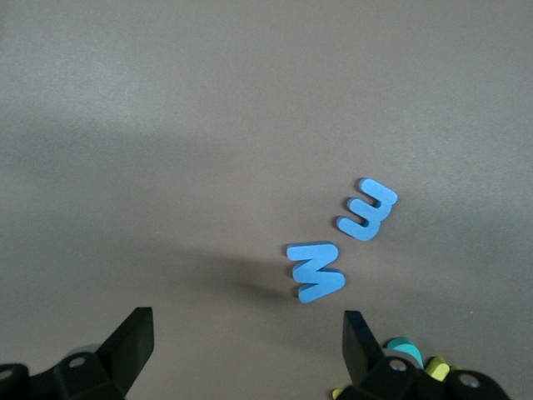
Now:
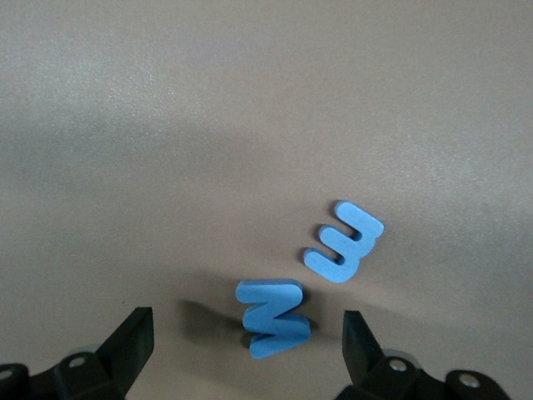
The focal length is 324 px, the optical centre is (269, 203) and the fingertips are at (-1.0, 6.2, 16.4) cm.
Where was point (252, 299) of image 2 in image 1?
[300, 257]
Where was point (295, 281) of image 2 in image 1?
[331, 241]
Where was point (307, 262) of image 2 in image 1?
[340, 226]
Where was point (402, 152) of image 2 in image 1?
[409, 138]
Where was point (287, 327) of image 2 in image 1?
[327, 277]
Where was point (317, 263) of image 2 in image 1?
[348, 227]
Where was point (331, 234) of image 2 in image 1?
[357, 204]
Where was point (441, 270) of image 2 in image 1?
[443, 228]
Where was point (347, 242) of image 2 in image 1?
[370, 209]
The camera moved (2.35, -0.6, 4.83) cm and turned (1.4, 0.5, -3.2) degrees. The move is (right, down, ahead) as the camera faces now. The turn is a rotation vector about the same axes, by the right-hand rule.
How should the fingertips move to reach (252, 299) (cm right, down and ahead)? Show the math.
Match in image 1: (300, 257)
Lens distortion: small
With the camera's turn undone = (300, 257) rotated by (-1.4, -0.5, 3.2) degrees = (294, 267)
Shift in x = 294 - 252 = 42 px
Pixels from centre = 294 - 269 = 25 px
Depth = (focal length · move right - pixels from centre · move ahead) / shift = (324 · 2.35 - 25 · 4.83) / 42 = (761.4 - 120.75) / 42 = 640.65 / 42 = 15.3 cm
Right of the camera = (x - centre x) · depth / focal length = (252 - 269) · 15.3 / 324 = -0.8 cm
Down from the camera = (y - centre y) · depth / focal length = (299 - 203) · 15.3 / 324 = 4.5 cm
Offset = (right, down, depth) - fingertips = (-0.8, 4.5, 15.3) - (-1.0, 6.2, 16.4) = (0.2, -1.7, -1.1) cm
Between the fingers? no
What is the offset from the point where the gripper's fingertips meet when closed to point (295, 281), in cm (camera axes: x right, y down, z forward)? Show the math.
Match in image 1: (331, 241)
Lens distortion: small
With the camera's turn undone = (331, 241) rotated by (-1.4, -0.5, 3.2) degrees = (326, 252)
Shift in x = 326 - 295 = 31 px
Pixels from centre = 326 - 269 = 57 px
Depth = (focal length · move right - pixels from centre · move ahead) / shift = (324 · 2.35 - 57 · 4.83) / 31 = (761.4 - 275.31) / 31 = 486.09 / 31 = 15.7 cm
Right of the camera = (x - centre x) · depth / focal length = (295 - 269) · 15.7 / 324 = 1.3 cm
Down from the camera = (y - centre y) · depth / focal length = (281 - 203) · 15.7 / 324 = 3.8 cm
Offset = (right, down, depth) - fingertips = (1.3, 3.8, 15.7) - (-1.0, 6.2, 16.4) = (2.3, -2.4, -0.7) cm
Between the fingers? no
